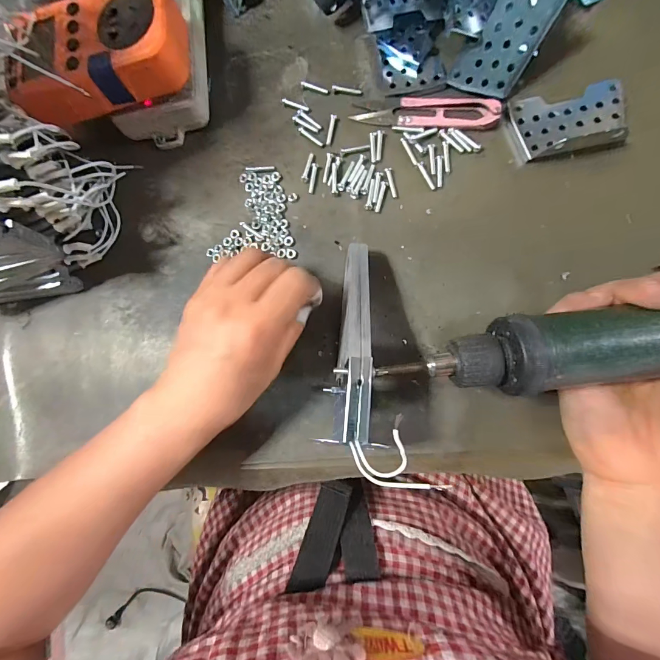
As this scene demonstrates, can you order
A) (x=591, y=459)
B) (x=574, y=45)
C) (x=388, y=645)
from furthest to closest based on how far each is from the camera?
1. (x=574, y=45)
2. (x=591, y=459)
3. (x=388, y=645)

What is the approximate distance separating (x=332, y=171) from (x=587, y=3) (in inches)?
8.38

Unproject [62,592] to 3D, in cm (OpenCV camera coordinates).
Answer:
(-16.0, 15.7, 19.1)

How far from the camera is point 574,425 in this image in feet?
0.69

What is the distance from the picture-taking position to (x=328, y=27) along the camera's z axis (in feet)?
0.94

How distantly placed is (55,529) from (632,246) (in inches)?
15.87

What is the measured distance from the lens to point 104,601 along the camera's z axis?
984 millimetres

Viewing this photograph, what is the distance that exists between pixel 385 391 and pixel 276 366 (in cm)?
8.3

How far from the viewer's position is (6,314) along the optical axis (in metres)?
0.28

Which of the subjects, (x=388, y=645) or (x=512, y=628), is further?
(x=512, y=628)

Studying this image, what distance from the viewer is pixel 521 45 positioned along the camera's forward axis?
0.821 feet

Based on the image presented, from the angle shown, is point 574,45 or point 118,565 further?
point 118,565

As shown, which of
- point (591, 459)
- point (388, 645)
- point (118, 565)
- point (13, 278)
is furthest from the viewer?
point (118, 565)

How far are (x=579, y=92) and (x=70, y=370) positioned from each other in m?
0.43

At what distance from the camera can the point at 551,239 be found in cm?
25.8

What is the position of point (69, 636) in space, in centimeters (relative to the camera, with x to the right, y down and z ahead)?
(-78.5, 92.2, 95.5)

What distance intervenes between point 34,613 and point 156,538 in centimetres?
97.3

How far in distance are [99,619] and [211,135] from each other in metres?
1.39

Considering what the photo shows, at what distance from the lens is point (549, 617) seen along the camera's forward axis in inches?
12.66

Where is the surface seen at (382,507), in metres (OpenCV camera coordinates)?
(0.043, 0.149, 0.294)

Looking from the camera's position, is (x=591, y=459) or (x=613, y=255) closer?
(x=591, y=459)

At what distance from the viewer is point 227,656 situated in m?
0.16

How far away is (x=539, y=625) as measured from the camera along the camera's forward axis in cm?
31.0
